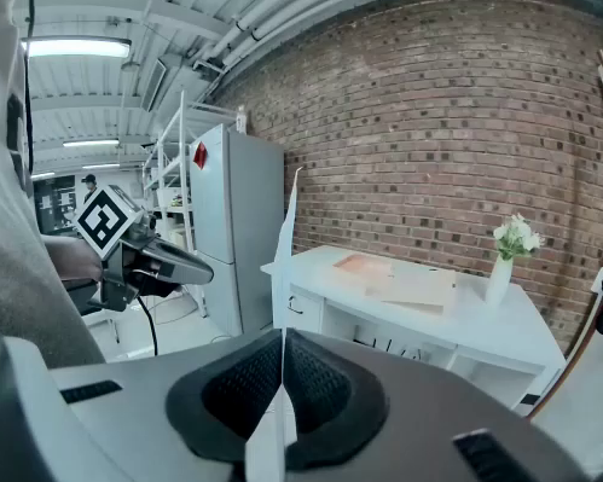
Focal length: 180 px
1. Can you tell if the spot at (x=239, y=126) is more than 0.5 m away from the camera?
yes
2. Tell me how far into the scene the spot at (x=265, y=75) sits, measured from the camera. Answer in a sentence.
Relative to the camera, the spot at (x=265, y=75) sits at a depth of 1.40 m.
3. The spot at (x=297, y=248) or the spot at (x=253, y=236): which one is nearer the camera? Answer in a sentence.
Comparing how far the spot at (x=297, y=248) and the spot at (x=253, y=236) are from the camera, the nearer is the spot at (x=253, y=236).
4. depth check: the spot at (x=243, y=140) vs the spot at (x=131, y=141), which is farther
Answer in a sentence.
Looking at the spot at (x=243, y=140) and the spot at (x=131, y=141), the one further back is the spot at (x=131, y=141).
5. Distance of the spot at (x=405, y=228) relative to the spot at (x=253, y=236)? Answer in a sentence.
The distance from the spot at (x=253, y=236) to the spot at (x=405, y=228) is 0.96 m.
6. Quick one: depth of the spot at (x=405, y=228)? Answer in a sentence.
The range from the camera to the spot at (x=405, y=228) is 0.99 m.
